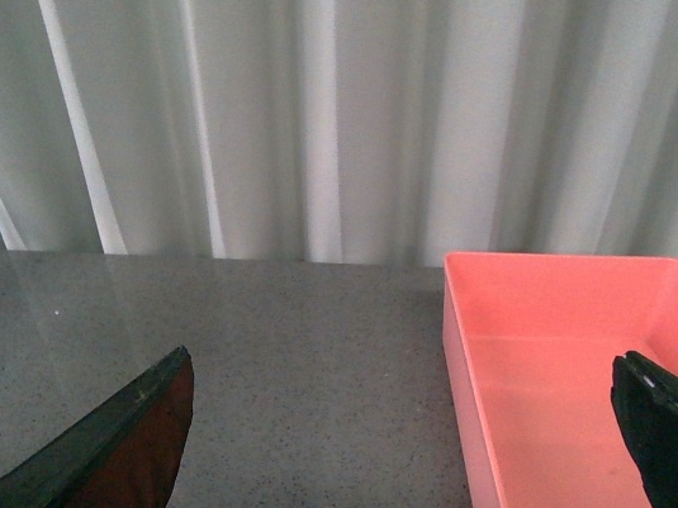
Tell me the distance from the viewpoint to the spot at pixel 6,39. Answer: ~0.616 metres
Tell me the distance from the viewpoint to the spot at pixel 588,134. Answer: ~0.595 metres
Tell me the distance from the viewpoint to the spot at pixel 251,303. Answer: ~0.624 metres
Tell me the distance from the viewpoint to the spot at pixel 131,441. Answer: ~0.079 metres
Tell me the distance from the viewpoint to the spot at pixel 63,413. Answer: ~0.474 metres
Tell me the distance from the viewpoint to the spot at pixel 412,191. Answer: ~0.679 metres
